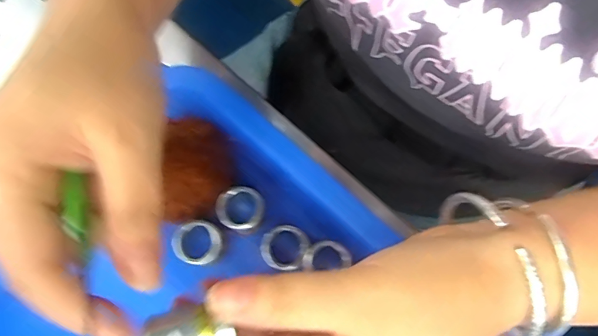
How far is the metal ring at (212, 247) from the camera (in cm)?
23.6
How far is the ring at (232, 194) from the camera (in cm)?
24.2
